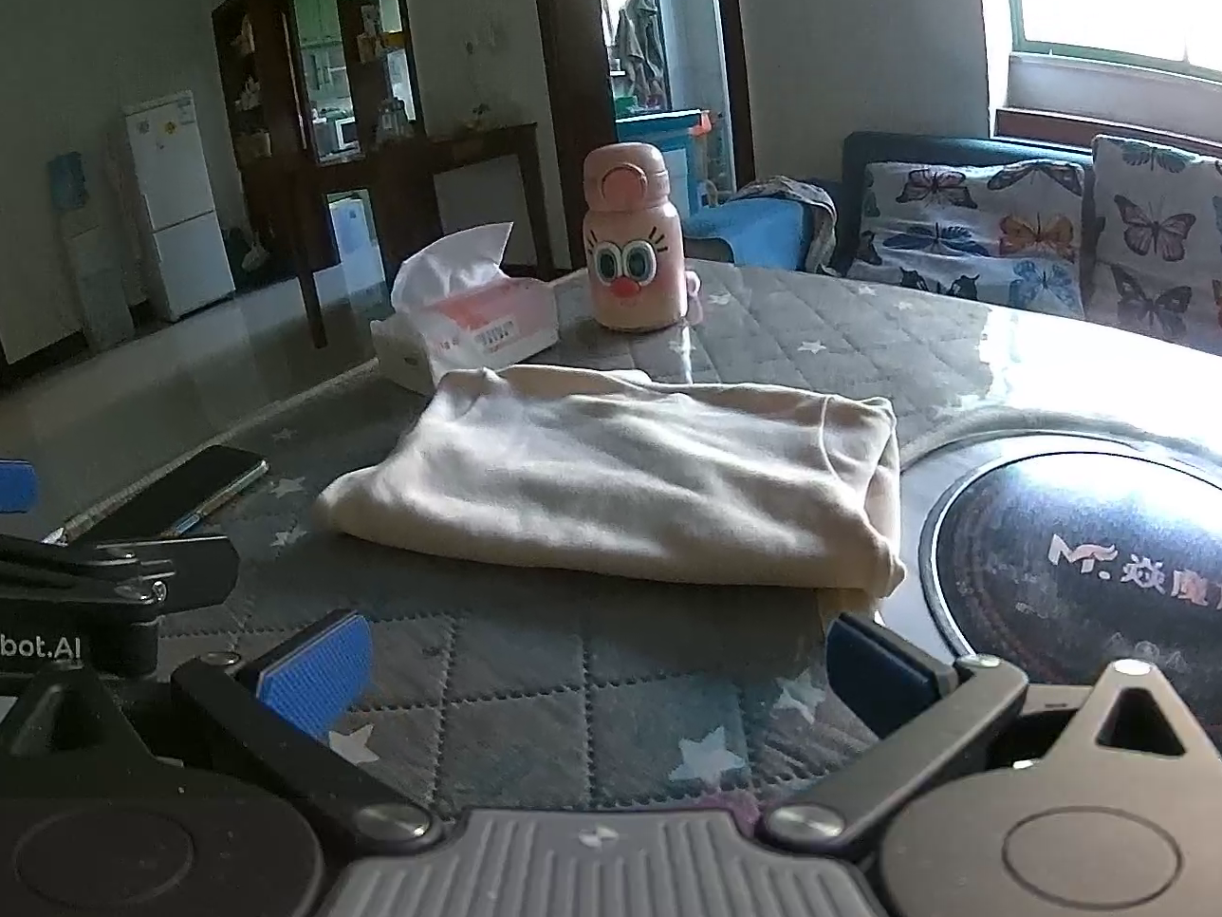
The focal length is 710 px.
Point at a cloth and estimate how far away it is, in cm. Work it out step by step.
Location: (527, 467)
Edge pixels: (392, 453), (898, 500)
Apparent size = sqrt((898 - 392)**2 + (500 - 453)**2) = 508 px
Actual size ~ 26.3 cm
Depth = focal length * actual size / apparent size = 710 * 26.3 / 508 = 36.8 cm
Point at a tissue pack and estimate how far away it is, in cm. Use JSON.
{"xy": [457, 312], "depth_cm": 50.6}
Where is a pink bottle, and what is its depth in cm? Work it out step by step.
Location: (642, 283)
Edge pixels: (585, 243), (680, 231)
Apparent size = sqrt((680 - 585)**2 + (243 - 231)**2) = 96 px
Actual size ~ 7.8 cm
Depth = focal length * actual size / apparent size = 710 * 7.8 / 96 = 57.7 cm
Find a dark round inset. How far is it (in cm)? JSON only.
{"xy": [1064, 566], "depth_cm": 27.3}
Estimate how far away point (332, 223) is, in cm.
400.6
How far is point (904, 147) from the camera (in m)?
1.707
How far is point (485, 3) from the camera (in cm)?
250.5
